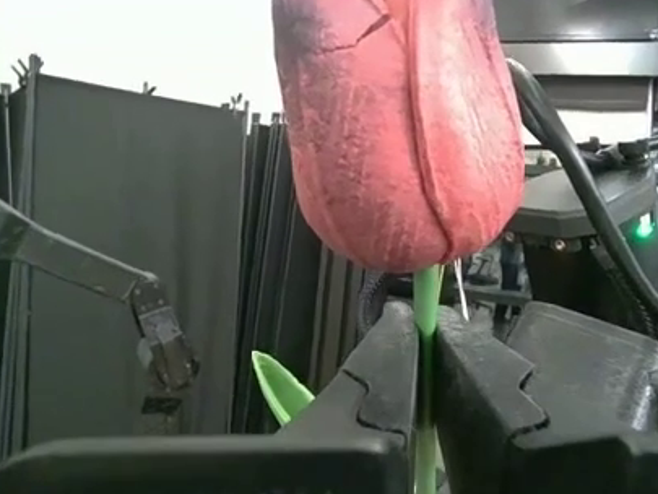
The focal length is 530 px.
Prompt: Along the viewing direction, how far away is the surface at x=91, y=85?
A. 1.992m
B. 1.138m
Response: A

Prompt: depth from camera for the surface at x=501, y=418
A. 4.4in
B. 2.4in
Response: B

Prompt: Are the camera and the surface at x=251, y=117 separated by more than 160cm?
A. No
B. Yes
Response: B

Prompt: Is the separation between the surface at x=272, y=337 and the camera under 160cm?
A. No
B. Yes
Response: A

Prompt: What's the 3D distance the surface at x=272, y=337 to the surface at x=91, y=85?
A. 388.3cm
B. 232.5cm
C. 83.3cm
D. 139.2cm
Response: D

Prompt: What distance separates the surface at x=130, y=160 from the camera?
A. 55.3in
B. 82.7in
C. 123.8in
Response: B

